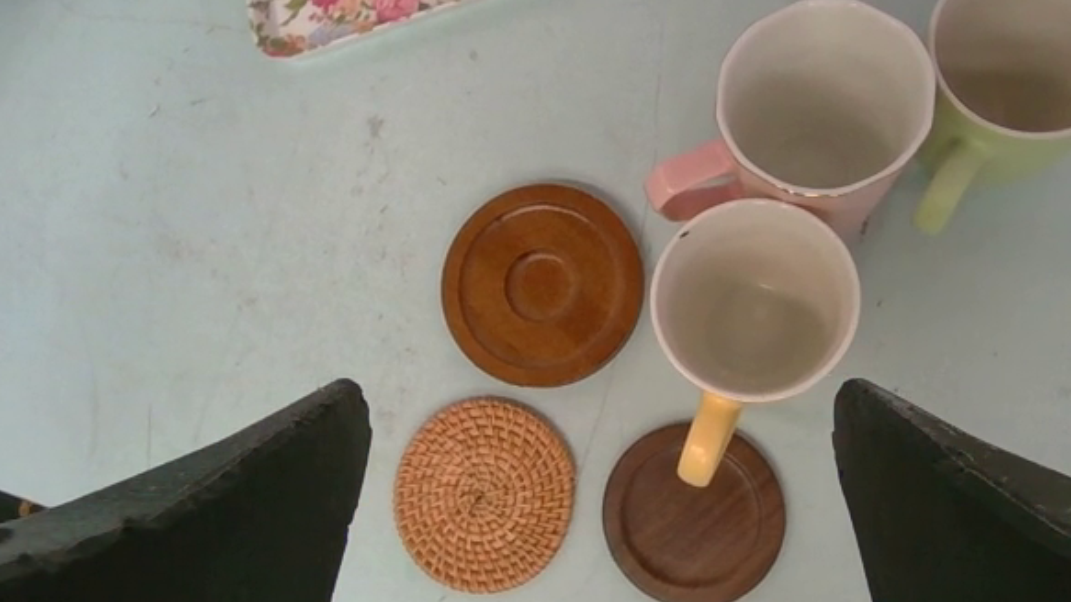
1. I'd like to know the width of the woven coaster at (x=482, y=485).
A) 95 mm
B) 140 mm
A
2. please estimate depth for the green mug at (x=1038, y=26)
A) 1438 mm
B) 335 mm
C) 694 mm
B
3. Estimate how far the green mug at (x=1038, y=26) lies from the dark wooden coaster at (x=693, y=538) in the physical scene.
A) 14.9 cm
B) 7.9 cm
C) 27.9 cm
C
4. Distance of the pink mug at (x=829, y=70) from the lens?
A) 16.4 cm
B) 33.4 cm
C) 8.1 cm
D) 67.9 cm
B
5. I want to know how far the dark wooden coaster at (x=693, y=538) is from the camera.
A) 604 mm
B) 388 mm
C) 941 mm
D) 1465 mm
B
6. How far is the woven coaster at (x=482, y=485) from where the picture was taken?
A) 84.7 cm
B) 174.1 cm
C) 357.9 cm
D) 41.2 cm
D
